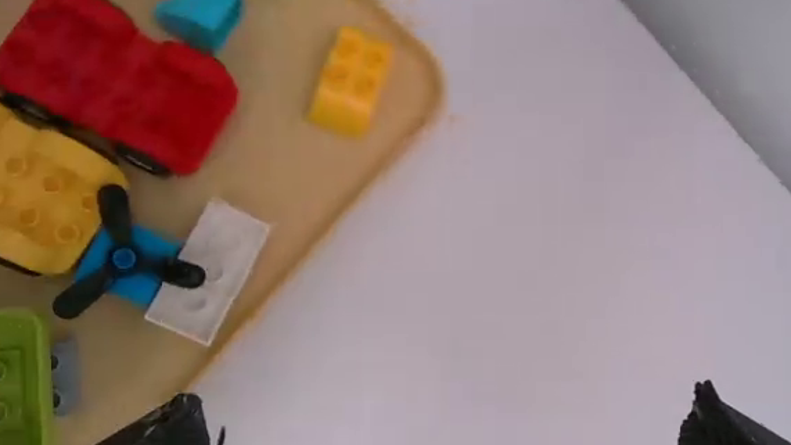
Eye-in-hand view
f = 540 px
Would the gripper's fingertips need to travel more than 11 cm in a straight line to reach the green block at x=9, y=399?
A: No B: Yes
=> B
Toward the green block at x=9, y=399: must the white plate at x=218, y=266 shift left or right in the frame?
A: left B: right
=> A
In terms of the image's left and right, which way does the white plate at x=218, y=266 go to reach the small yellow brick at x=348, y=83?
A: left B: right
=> B
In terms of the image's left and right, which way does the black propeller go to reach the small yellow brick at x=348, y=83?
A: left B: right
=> B
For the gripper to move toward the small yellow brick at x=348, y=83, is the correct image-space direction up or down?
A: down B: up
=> B
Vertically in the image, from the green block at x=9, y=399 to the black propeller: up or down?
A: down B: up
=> B
